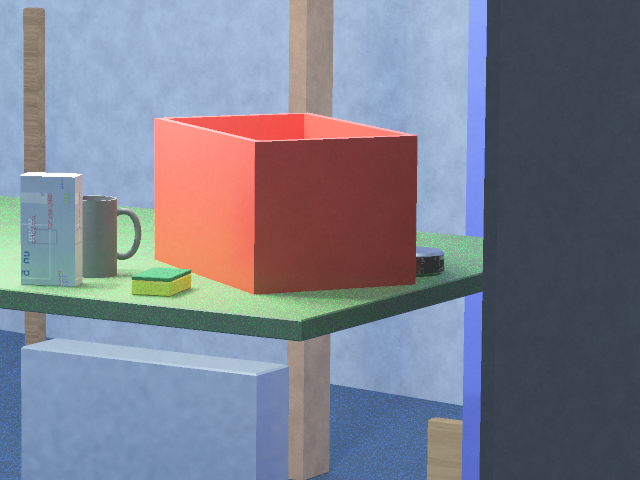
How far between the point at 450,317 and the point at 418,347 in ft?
0.467

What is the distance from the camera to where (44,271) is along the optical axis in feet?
13.989

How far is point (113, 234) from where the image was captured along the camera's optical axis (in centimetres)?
435.4

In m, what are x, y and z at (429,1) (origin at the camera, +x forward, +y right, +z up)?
(7.742, 0.289, 0.630)

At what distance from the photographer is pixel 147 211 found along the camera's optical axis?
16.805ft

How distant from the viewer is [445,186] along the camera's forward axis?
25.487 feet

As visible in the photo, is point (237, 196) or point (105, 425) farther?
point (105, 425)

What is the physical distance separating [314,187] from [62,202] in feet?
1.202

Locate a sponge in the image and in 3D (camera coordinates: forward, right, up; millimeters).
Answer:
(161, 282), at (4172, -226, -60)

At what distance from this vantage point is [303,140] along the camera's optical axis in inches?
165.45

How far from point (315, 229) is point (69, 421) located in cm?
175.1

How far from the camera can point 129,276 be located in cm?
436.4

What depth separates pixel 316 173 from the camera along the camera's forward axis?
166.06 inches

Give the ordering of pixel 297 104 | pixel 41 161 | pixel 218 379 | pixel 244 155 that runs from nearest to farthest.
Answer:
pixel 244 155 → pixel 218 379 → pixel 297 104 → pixel 41 161

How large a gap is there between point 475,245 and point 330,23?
7.046 ft

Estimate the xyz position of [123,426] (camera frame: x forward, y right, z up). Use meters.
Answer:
(5.798, -0.389, -0.369)

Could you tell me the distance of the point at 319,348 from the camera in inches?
270.65

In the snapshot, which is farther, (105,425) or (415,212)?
(105,425)
